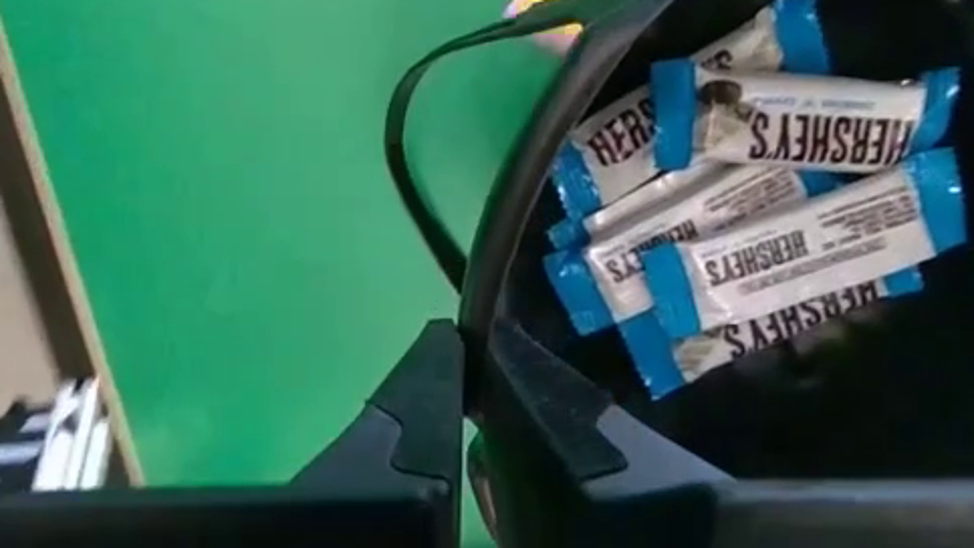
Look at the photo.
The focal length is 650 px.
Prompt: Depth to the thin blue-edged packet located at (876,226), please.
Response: 142mm

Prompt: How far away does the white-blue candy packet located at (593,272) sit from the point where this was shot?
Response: 146mm

